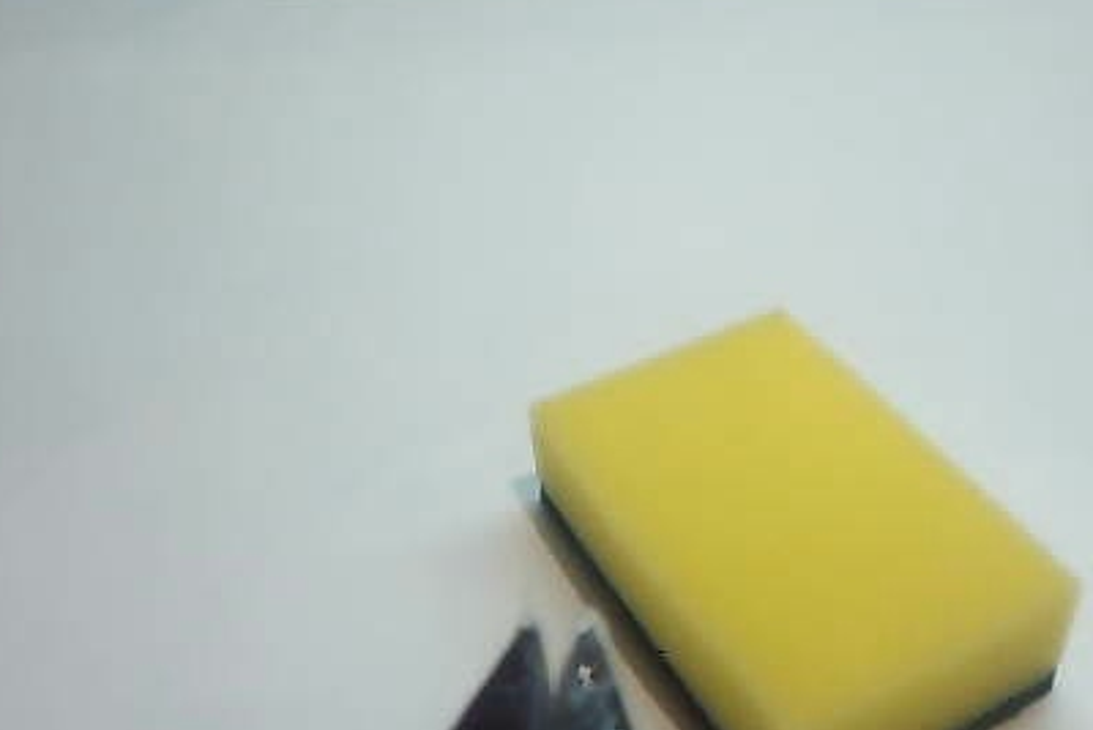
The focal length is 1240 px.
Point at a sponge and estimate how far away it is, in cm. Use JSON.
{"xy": [832, 586], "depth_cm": 24.2}
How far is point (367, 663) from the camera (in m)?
0.264
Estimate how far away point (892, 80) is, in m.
0.492
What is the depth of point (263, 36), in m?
0.518
